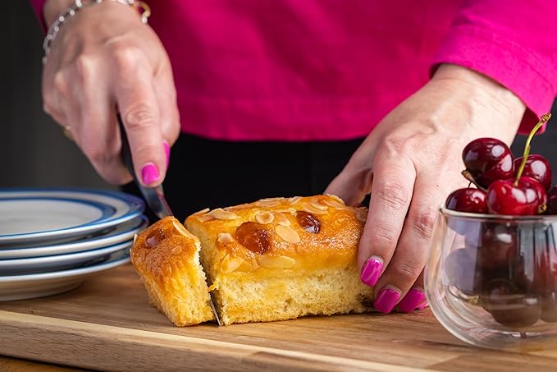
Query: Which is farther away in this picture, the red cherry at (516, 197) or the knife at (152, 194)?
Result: the knife
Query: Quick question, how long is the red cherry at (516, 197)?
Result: 30 mm
